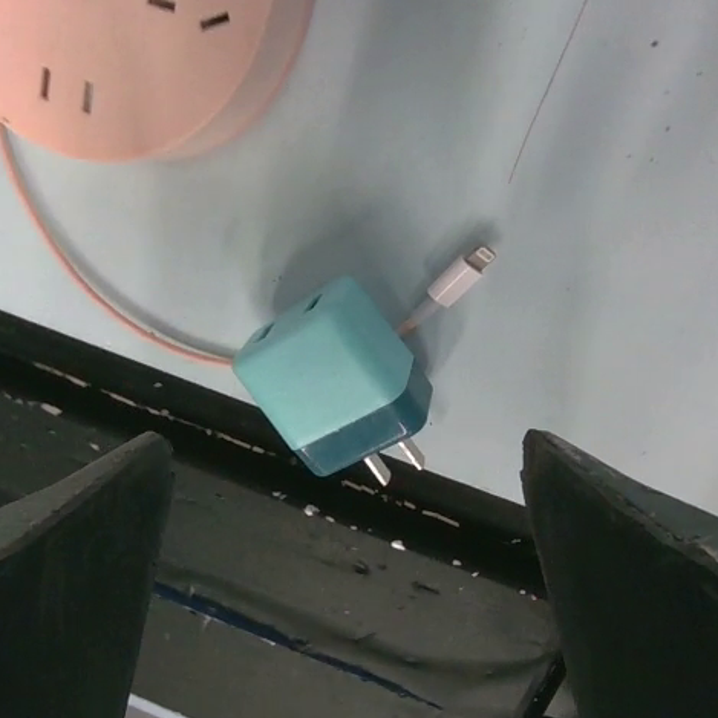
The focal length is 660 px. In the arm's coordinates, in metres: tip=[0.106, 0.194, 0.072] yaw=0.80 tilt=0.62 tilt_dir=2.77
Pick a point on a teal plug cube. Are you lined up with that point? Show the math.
Teal plug cube: pixel (331, 375)
Going straight down, the gripper lands at: (377, 399)
Gap right in the image: about -0.013 m
Gap up in the image: about 0.006 m
Image right, in the arm's axes = (cos(yaw), sin(yaw)) = (cos(0.80), sin(0.80)) = (0.697, 0.717)
Image up, in the arm's axes = (-sin(yaw), cos(yaw)) = (-0.717, 0.697)
Move = gap right * image right + gap up * image up = -0.013 * (0.697, 0.717) + 0.006 * (-0.717, 0.697) = (-0.013, -0.005) m
Target = tip + move = (0.106, 0.194) + (-0.013, -0.005) = (0.093, 0.189) m
Distance to move = sqrt((-0.013)^2 + (-0.005)^2) = 0.014 m
Lined up (within 0.02 m)? 0.014 < 0.02, so yes
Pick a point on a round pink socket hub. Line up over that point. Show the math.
Round pink socket hub: pixel (124, 80)
Going straight down, the gripper lands at: (377, 399)
Gap right in the image: about -0.066 m
Gap up in the image: about 0.081 m
Image right, in the arm's axes = (cos(yaw), sin(yaw)) = (cos(0.80), sin(0.80)) = (0.697, 0.717)
Image up, in the arm's axes = (-sin(yaw), cos(yaw)) = (-0.717, 0.697)
Move = gap right * image right + gap up * image up = -0.066 * (0.697, 0.717) + 0.081 * (-0.717, 0.697) = (-0.104, 0.009) m
Target = tip + move = (0.106, 0.194) + (-0.104, 0.009) = (0.002, 0.203) m
Distance to move = sqrt((-0.104)^2 + 0.009^2) = 0.104 m
Lined up before the move (within 0.02 m)? 0.104 >= 0.02, so no
